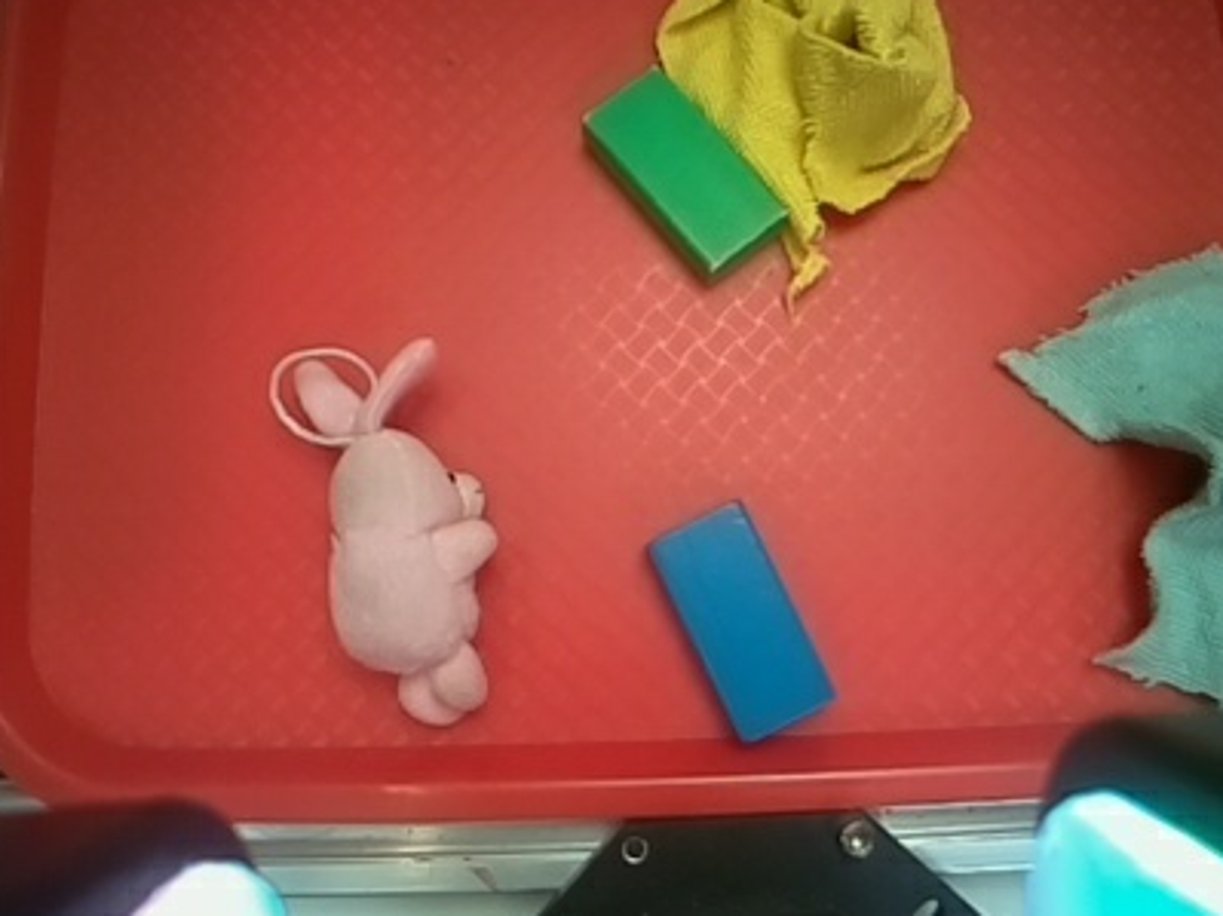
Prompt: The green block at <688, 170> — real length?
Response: 6.1 cm.

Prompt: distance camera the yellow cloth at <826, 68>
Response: 26.6 cm.

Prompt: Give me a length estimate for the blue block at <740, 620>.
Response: 6.2 cm.

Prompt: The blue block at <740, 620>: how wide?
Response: 3.0 cm.

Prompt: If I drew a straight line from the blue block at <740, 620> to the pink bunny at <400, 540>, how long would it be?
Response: 9.3 cm.

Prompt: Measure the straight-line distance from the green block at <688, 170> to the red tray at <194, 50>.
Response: 15.9 cm.

